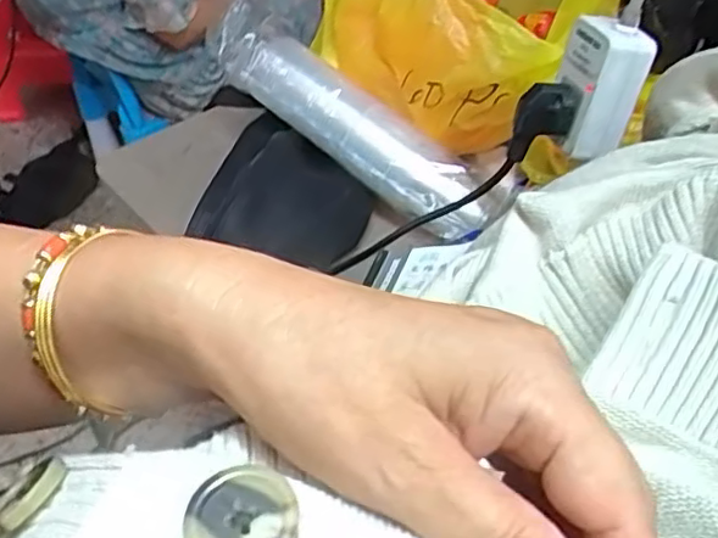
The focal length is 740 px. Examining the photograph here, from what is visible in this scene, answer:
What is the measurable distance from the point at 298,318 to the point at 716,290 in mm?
206

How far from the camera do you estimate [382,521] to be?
0.173m

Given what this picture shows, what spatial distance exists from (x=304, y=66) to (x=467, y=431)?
0.597 m

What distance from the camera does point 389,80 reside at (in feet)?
2.217

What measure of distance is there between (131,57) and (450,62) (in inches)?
30.67

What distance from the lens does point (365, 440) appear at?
16.6 centimetres

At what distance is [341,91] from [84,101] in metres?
0.982

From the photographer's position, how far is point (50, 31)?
1.213 metres

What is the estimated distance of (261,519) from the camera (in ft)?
0.555

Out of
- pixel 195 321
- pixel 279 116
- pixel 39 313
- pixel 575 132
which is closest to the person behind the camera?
pixel 195 321

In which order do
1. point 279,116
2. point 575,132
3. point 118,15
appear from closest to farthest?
point 575,132, point 279,116, point 118,15

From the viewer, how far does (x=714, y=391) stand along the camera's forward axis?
0.300m

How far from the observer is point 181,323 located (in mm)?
193

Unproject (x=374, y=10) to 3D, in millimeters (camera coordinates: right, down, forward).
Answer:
(15, -239, 679)

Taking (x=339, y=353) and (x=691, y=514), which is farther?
(x=691, y=514)

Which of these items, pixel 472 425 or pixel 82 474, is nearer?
pixel 472 425

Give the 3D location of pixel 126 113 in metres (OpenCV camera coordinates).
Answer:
(-0.430, -0.287, 1.361)

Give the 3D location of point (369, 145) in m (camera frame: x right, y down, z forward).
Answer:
(0.010, -0.113, 0.671)

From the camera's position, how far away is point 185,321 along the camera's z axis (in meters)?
0.192

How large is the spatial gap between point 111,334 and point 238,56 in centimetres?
54.7

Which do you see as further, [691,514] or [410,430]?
[691,514]

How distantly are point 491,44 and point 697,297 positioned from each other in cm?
35.5

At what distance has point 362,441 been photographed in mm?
166
